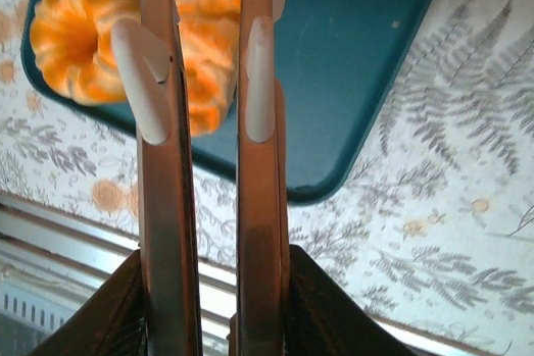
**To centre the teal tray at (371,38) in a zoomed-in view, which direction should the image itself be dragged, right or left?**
left

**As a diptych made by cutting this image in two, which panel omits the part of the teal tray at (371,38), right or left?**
left

